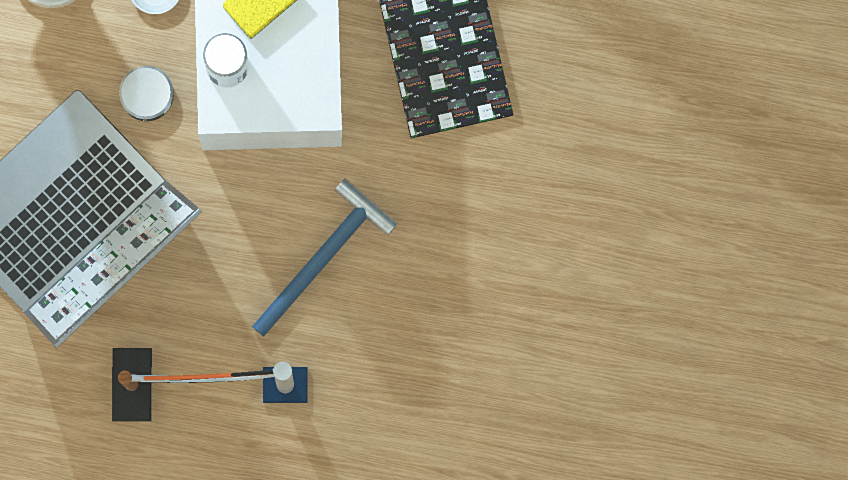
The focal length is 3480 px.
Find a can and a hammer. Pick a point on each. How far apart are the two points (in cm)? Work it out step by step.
Can: pixel (226, 60), depth ≈ 519.9 cm
Hammer: pixel (327, 251), depth ≈ 547.6 cm
Gap in the image plane ≈ 32.0 cm
Depth gap = 547.6 - 519.9 = 27.7 cm
Straight-line distance = √(gap in the image plane² + depth gap²) = √(32.0² + 27.7²) = 42.3 cm
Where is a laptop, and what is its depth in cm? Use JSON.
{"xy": [79, 217], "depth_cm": 548.2}
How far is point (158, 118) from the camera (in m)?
5.507
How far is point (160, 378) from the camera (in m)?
5.281
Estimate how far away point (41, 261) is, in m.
5.475
